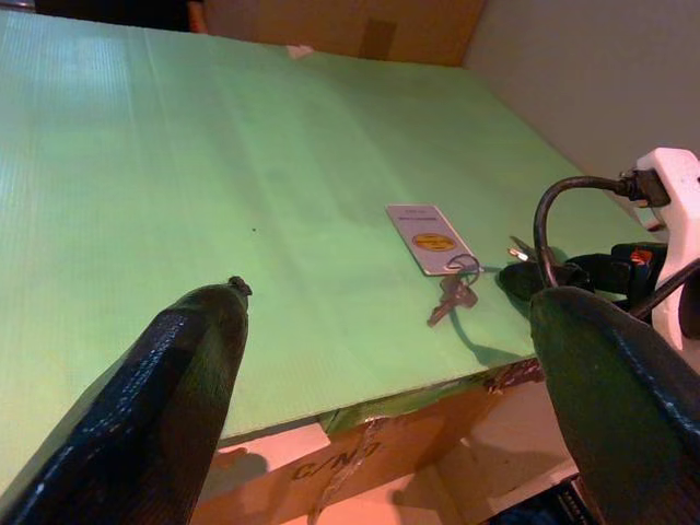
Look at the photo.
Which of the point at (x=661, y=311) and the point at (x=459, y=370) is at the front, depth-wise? point at (x=661, y=311)
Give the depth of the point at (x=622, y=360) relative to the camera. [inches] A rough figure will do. 3
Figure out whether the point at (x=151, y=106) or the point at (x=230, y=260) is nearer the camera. point at (x=230, y=260)
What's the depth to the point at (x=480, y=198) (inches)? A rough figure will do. 17
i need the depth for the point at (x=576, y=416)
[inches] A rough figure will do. 3
